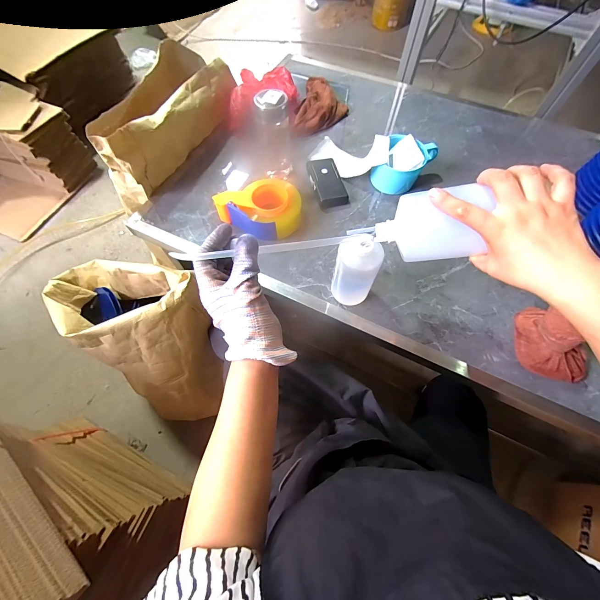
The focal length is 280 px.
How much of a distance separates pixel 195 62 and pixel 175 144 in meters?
0.244

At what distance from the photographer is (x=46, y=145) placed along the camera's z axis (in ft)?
3.694

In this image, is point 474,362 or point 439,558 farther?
point 474,362

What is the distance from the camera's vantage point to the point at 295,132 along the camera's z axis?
0.719 metres

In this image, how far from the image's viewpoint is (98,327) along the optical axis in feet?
1.686

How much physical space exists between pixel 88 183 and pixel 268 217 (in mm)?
1203

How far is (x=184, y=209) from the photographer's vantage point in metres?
0.659

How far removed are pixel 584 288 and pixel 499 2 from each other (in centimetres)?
121.2

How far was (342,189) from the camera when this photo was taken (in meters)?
0.649

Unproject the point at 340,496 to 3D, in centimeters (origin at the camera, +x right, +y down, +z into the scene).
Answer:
(4.0, 19.1, 27.7)

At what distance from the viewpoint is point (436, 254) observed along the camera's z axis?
37.8 cm

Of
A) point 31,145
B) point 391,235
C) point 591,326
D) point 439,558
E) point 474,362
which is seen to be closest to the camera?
point 439,558

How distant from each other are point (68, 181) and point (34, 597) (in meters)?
1.410

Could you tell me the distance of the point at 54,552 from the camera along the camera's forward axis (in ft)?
1.401

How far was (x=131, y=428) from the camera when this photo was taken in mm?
886

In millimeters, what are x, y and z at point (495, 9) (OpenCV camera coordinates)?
(641, -952, 929)

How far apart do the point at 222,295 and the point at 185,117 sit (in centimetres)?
56.9

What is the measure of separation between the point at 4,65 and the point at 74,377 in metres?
1.379

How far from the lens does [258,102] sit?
1.806ft

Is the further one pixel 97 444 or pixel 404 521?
pixel 97 444

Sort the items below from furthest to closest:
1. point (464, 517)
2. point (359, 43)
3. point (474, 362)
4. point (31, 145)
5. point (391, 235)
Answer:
point (359, 43), point (31, 145), point (474, 362), point (391, 235), point (464, 517)

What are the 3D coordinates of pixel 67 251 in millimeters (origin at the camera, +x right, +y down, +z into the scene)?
(-932, -196, 1136)

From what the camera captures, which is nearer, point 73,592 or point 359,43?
point 73,592
